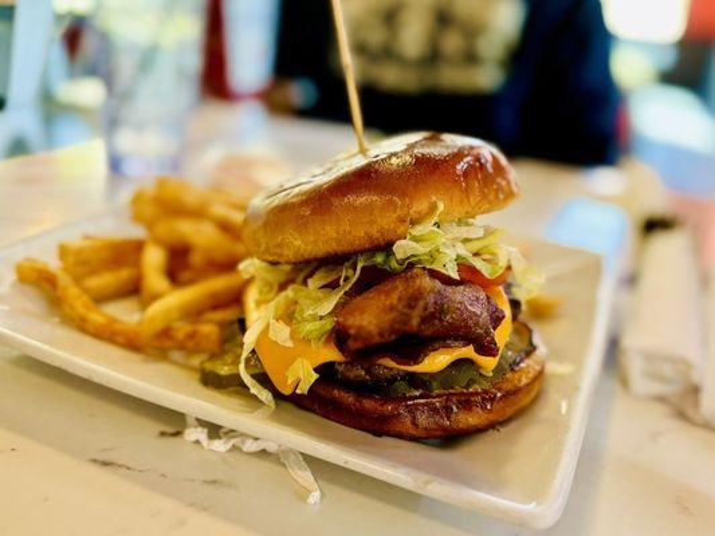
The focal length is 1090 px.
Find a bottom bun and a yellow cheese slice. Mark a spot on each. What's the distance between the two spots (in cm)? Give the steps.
Bottom bun: at (427, 406), depth ≈ 42.3 cm
Yellow cheese slice: at (327, 350), depth ≈ 43.2 cm
Gap across the image ≈ 4.4 cm
Depth gap = 43.2 - 42.3 = 0.9 cm
Straight-line distance = sqrt(gap across the image^2 + depth gap^2) = sqrt(4.4^2 + 0.9^2) = 4.5 cm
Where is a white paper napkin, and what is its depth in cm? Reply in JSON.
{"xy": [666, 319], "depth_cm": 53.4}
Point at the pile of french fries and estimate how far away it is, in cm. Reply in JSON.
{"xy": [156, 272], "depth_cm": 54.5}
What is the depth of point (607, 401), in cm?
50.6
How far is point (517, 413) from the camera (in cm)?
44.8
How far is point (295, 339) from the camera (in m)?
0.439
